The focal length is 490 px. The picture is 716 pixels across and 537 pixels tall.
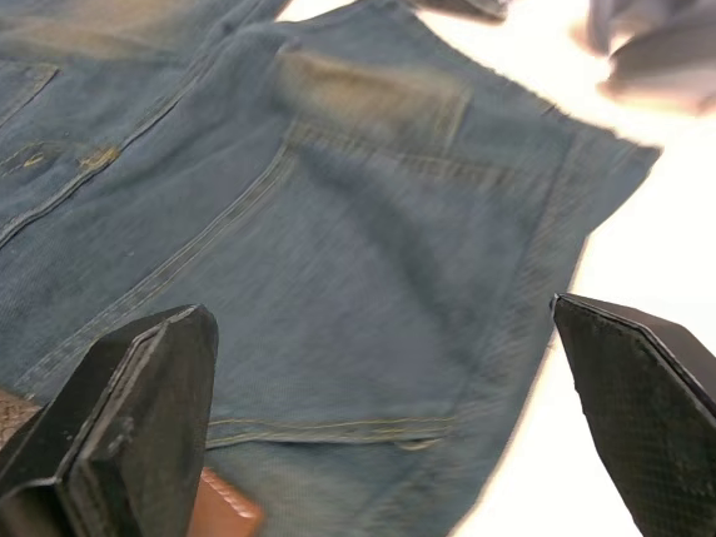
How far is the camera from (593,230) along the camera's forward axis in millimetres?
251

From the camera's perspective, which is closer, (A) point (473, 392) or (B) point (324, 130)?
(A) point (473, 392)

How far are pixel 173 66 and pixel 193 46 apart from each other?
0.028m

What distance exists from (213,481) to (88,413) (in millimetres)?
101

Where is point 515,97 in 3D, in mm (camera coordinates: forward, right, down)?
(296, 94, -103)

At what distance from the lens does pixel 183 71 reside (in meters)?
0.311

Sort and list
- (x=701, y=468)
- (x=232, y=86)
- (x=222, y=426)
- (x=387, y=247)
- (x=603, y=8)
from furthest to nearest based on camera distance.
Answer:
(x=603, y=8) > (x=232, y=86) > (x=387, y=247) > (x=222, y=426) > (x=701, y=468)

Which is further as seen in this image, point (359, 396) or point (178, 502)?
point (359, 396)

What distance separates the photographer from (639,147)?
306 mm

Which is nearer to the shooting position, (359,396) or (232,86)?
(359,396)

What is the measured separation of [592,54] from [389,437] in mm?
357

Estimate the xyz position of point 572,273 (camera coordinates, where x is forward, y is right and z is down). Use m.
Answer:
(0.223, 0.097, 0.002)

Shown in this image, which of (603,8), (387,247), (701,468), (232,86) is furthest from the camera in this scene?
(603,8)

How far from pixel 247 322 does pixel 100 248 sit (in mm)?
79

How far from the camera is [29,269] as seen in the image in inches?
8.27

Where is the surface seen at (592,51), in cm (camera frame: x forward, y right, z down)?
(38.9, 18.6, -17.1)

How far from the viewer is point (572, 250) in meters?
0.230

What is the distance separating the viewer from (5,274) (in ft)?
0.682

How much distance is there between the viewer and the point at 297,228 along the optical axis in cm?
23.4

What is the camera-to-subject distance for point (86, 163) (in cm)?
25.1

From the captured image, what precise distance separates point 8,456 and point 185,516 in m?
0.030

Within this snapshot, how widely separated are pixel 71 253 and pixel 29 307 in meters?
0.030

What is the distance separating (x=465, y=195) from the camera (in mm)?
239
